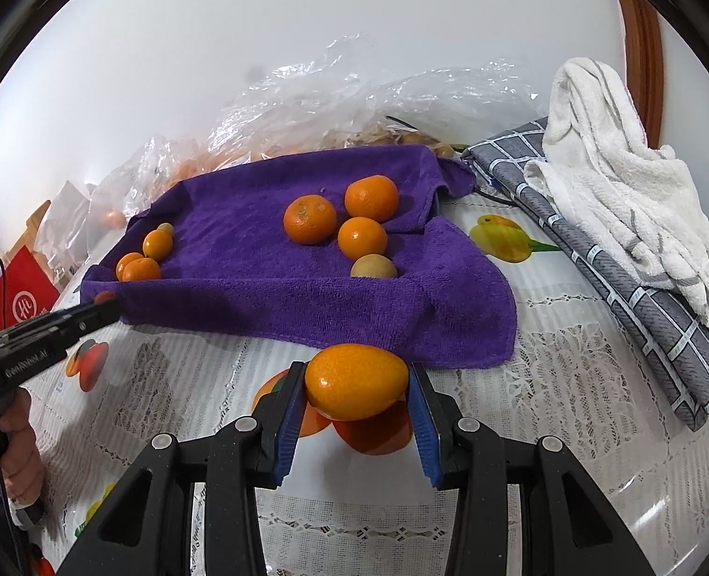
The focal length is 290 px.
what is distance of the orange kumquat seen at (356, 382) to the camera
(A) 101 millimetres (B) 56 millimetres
A
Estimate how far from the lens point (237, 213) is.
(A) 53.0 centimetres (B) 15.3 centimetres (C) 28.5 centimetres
C
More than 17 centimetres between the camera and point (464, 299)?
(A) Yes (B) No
B
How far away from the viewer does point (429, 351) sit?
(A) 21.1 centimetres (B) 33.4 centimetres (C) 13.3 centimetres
C
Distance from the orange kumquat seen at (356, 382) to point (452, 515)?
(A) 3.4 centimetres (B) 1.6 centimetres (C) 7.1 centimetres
C
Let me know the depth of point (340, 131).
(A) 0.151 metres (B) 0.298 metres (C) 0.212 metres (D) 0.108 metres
B
